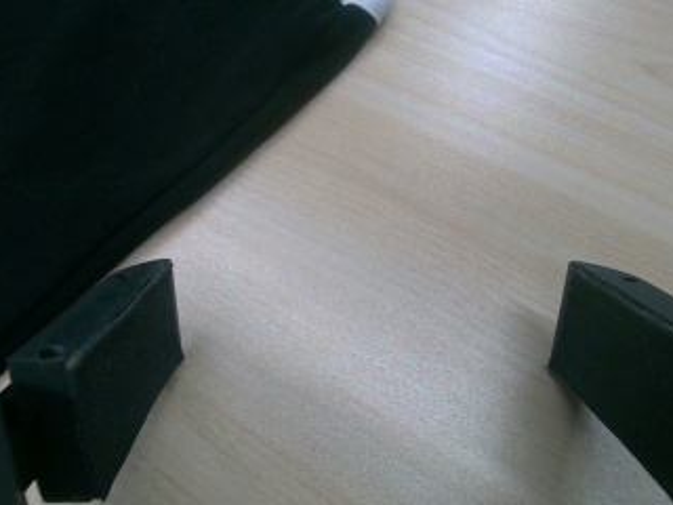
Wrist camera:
In this image, the depth of the surface at column 608, row 95 is roughly 0.15 m.
The depth at the surface at column 261, row 274 is 0.11 m.
The surface at column 274, row 243 lies at roughly 0.12 m from the camera.
The Euclidean distance from the surface at column 461, row 112 to the surface at column 482, row 341 measures 0.07 m.
Of the surface at column 482, row 341 and the surface at column 461, row 112, the one farther from the camera is the surface at column 461, row 112.
